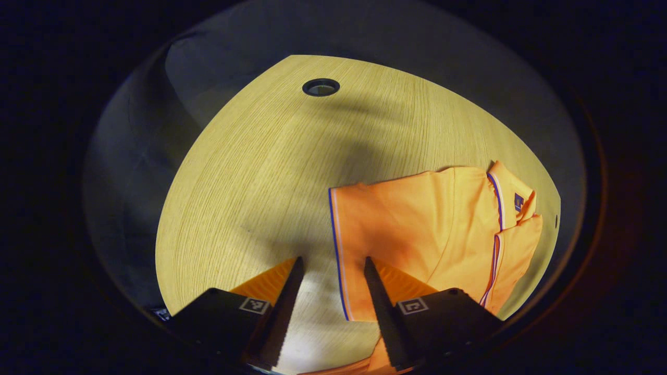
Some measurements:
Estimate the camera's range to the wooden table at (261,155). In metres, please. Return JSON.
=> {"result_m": 0.178}
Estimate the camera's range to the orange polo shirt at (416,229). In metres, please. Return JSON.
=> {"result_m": 0.150}
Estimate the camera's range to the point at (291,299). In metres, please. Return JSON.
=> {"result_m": 0.097}
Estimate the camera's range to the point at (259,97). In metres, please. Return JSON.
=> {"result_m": 0.208}
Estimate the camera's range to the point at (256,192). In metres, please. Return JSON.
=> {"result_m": 0.165}
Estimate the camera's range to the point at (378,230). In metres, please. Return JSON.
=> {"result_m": 0.151}
